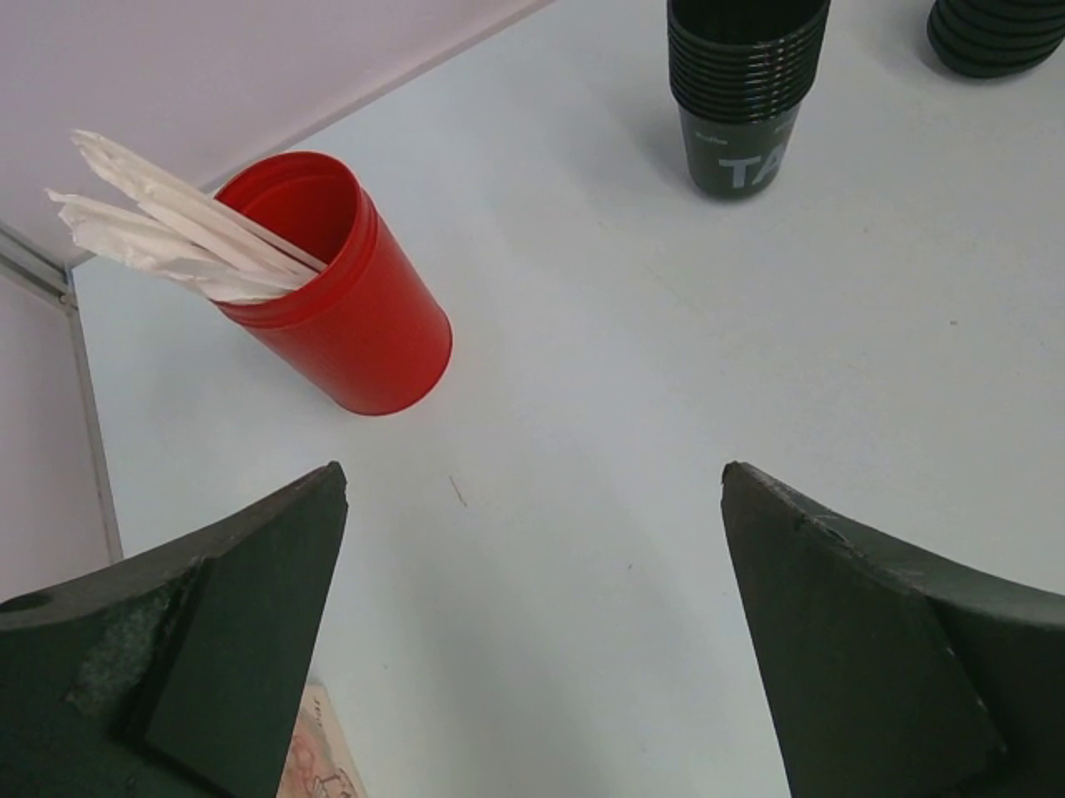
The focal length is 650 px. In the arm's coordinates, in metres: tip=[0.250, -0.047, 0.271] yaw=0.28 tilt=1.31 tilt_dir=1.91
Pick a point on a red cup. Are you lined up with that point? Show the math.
Red cup: at (363, 331)
Where the gripper would land if it went straight down: (633, 612)
Error right in the picture ≈ -0.139 m
Error up in the picture ≈ 0.152 m
Picture right, in the arm's axes = (cos(yaw), sin(yaw)) = (cos(0.28), sin(0.28)) = (0.961, 0.276)
Picture up, in the arm's axes = (-sin(yaw), cos(yaw)) = (-0.276, 0.961)
Move = error right × picture right + error up × picture up = -0.139 × (0.961, 0.276) + 0.152 × (-0.276, 0.961) = (-0.176, 0.108) m
Target = tip + move = (0.250, -0.047) + (-0.176, 0.108) = (0.074, 0.061) m
Length of the move = √((-0.176)² + 0.108²) = 0.206 m
Lined up (within 0.02 m)? 0.206 ≥ 0.02, so no
